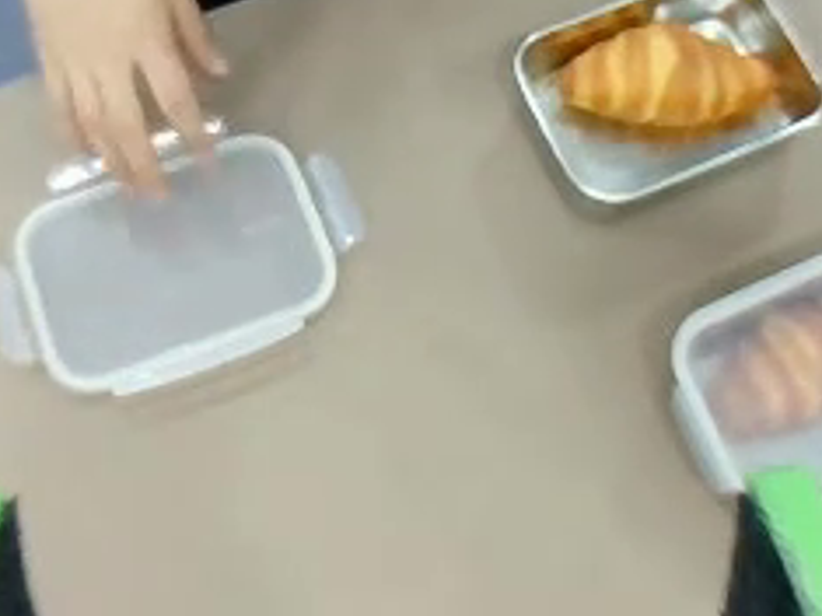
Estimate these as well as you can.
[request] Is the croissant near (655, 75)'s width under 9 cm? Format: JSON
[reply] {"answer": true}
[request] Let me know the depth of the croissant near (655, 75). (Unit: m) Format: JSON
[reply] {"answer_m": 0.790}
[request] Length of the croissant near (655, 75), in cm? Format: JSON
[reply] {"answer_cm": 14.0}
